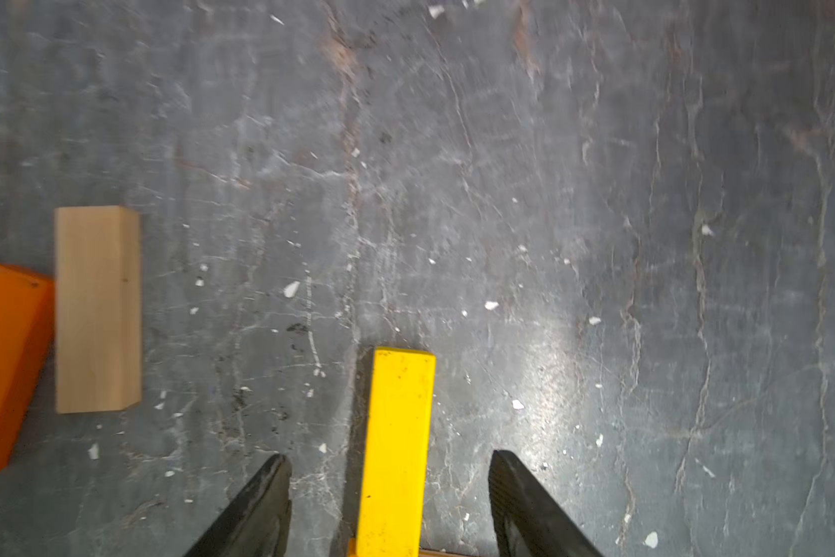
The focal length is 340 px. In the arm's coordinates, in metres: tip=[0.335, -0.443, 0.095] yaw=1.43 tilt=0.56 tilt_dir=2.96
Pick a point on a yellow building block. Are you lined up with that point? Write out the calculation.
Yellow building block: at (403, 373)
Spot straight below the gripper: (386, 415)
Gap right in the picture ≈ 0.008 m
Gap up in the picture ≈ 0.018 m
Picture right, in the arm's axes = (cos(yaw), sin(yaw)) = (cos(1.43), sin(1.43)) = (0.140, 0.990)
Picture up, in the arm's axes = (-sin(yaw), cos(yaw)) = (-0.990, 0.140)
Move = gap right · picture right + gap up · picture up = 0.008 · (0.140, 0.990) + 0.018 · (-0.990, 0.140) = (-0.017, 0.010) m
New position = tip + move = (0.335, -0.443) + (-0.017, 0.010) = (0.318, -0.433) m
Distance to move = √((-0.017)² + 0.010²) = 0.01972 m
Lined up (within 0.02 m)? 0.01972 < 0.02, so yes
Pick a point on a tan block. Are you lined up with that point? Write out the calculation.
Tan block: at (99, 233)
Spot straight below the gripper: (386, 415)
Gap right in the picture ≈ -0.134 m
Gap up in the picture ≈ 0.079 m
Picture right, in the arm's axes = (cos(yaw), sin(yaw)) = (cos(1.43), sin(1.43)) = (0.140, 0.990)
Picture up, in the arm's axes = (-sin(yaw), cos(yaw)) = (-0.990, 0.140)
Move = gap right · picture right + gap up · picture up = -0.134 · (0.140, 0.990) + 0.079 · (-0.990, 0.140) = (-0.097, -0.122) m
New position = tip + move = (0.335, -0.443) + (-0.097, -0.122) = (0.238, -0.565) m
Distance to move = √((-0.097)² + (-0.122)²) = 0.156 m
Lined up (within 0.02 m)? 0.156 ≥ 0.02, so no
